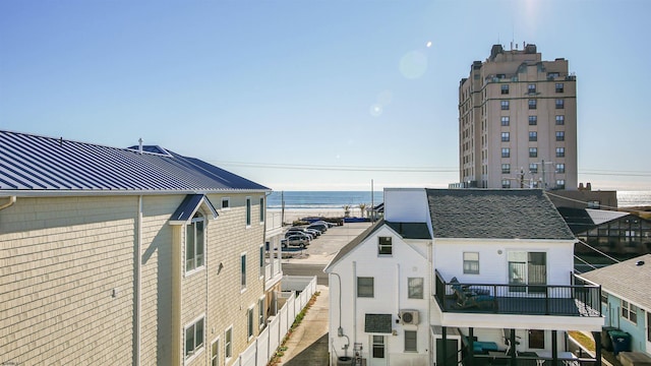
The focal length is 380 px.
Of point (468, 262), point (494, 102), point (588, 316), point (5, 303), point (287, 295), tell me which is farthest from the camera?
point (494, 102)

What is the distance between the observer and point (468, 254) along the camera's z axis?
1692 centimetres

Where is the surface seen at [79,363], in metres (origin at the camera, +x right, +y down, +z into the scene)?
(-5.57, 4.09, 8.70)

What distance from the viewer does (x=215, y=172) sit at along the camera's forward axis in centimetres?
1938

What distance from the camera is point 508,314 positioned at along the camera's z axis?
47.8ft

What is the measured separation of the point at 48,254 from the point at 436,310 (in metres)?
14.5

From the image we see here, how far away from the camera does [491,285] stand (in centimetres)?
1472

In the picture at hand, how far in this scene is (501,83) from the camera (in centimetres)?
6525

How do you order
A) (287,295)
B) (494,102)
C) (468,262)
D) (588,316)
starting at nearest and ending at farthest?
1. (588,316)
2. (468,262)
3. (287,295)
4. (494,102)

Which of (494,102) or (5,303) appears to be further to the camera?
(494,102)

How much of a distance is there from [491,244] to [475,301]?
2.92 m

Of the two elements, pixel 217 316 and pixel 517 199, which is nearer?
pixel 217 316

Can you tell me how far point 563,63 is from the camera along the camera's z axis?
6575 cm

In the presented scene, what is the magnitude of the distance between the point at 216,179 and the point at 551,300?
1513 cm

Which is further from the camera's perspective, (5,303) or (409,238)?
(409,238)

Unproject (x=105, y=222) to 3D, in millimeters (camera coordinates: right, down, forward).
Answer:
(-5531, 984, 9633)

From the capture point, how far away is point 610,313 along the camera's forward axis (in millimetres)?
19766

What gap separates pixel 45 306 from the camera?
25.9 ft

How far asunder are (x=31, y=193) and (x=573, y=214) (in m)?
49.5

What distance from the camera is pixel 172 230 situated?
41.3 ft

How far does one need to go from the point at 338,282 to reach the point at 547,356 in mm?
9212

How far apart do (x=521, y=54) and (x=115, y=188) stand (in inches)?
2935

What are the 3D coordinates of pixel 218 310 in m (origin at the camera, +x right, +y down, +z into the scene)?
(-4.31, 5.13, 15.41)
